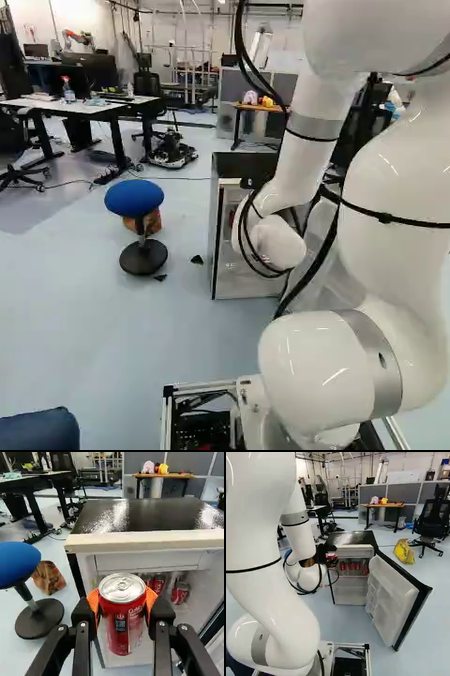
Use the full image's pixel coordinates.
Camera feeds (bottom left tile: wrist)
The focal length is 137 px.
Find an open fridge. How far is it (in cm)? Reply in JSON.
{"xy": [162, 516], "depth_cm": 39.8}
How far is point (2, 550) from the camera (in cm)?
62.5
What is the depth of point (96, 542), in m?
0.278
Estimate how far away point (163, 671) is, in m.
0.089
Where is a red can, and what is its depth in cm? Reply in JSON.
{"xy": [120, 625], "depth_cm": 16.3}
